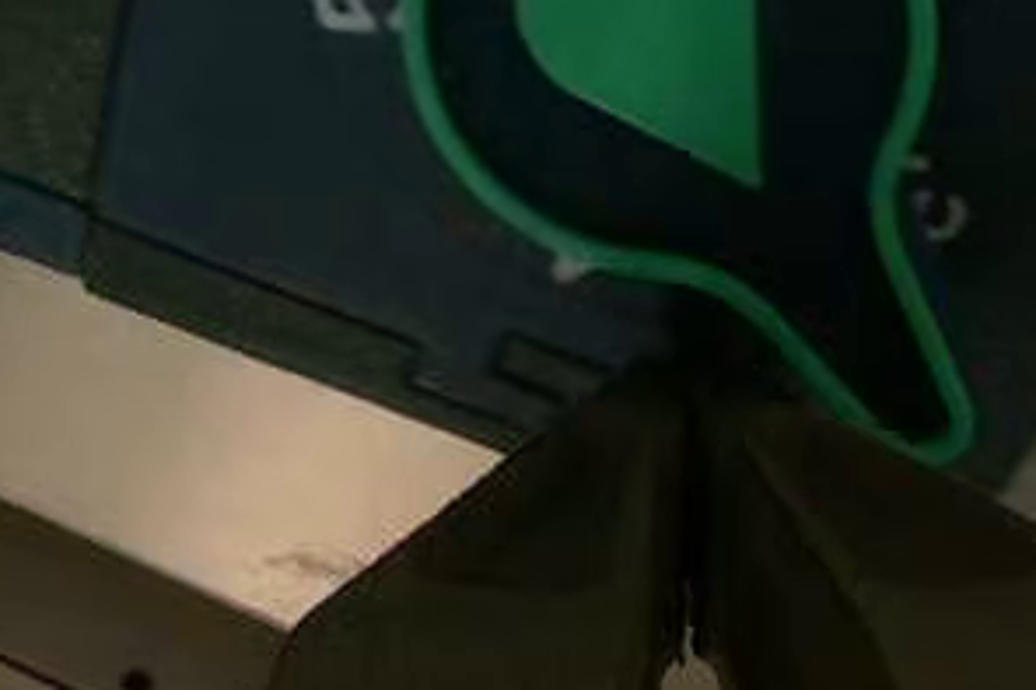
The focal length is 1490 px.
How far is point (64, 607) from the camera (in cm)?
45.9
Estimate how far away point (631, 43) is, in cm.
11.5
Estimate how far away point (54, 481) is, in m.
0.299
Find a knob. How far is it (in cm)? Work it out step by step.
Location: (649, 29)
Edge pixels: (425, 125), (934, 82)
Apparent span = √((934 − 425)² + (125 − 82)²) = 511 px
Physical span ≈ 4.0 cm
Depth = focal length × physical span ÷ apparent span = 1490 × 4.0 ÷ 511 = 11.7 cm
